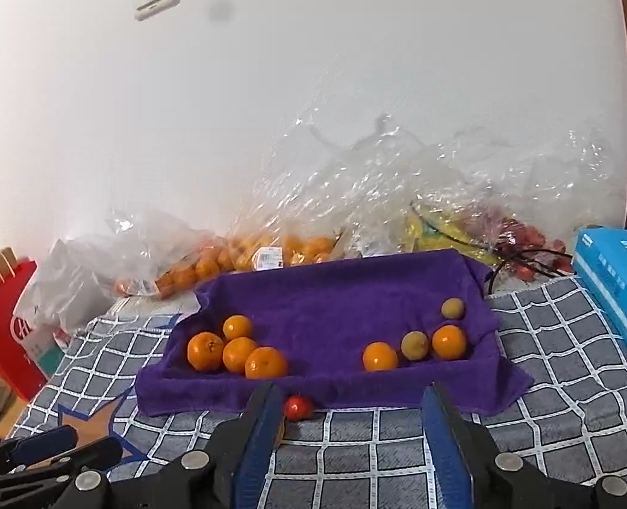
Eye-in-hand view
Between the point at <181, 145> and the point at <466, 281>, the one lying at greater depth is the point at <181, 145>.
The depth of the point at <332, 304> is 0.457 metres.
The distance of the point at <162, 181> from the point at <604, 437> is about 0.726 metres.
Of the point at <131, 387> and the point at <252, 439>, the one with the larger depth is the point at <131, 387>.
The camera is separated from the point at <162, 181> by 0.640 metres.
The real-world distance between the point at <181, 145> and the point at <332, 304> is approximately 0.391 metres.
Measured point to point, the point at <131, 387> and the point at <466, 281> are 0.415 metres apart.
